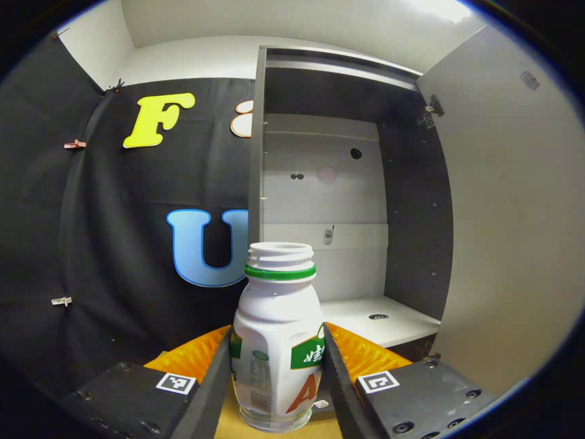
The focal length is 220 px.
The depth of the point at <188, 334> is 66 cm.
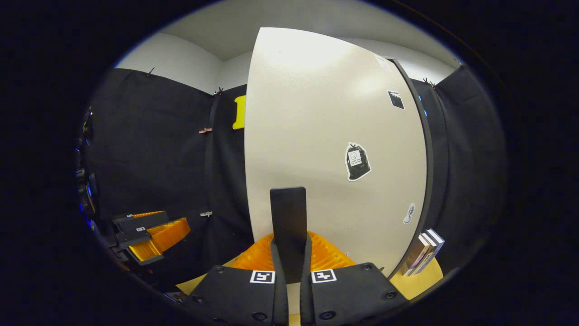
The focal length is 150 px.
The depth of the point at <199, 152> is 89 cm.
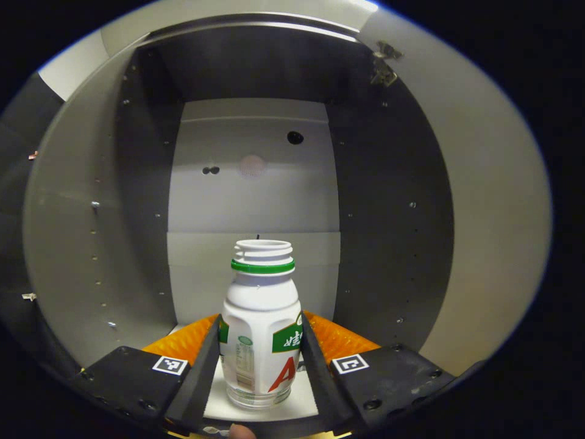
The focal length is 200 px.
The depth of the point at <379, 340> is 21 cm.
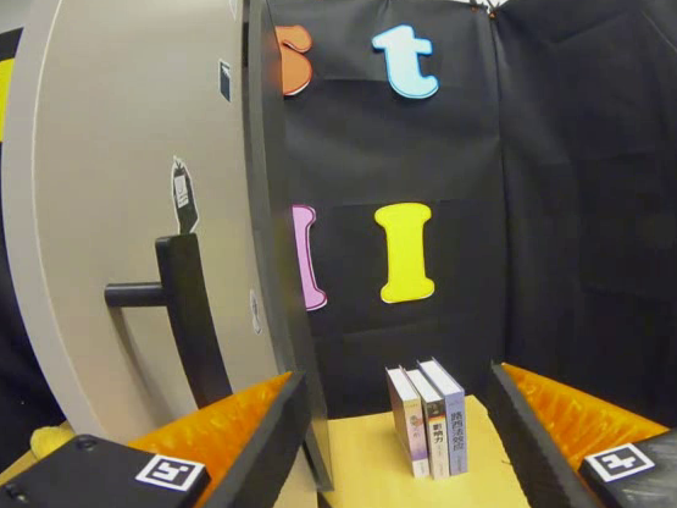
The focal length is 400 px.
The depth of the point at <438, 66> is 96 cm.
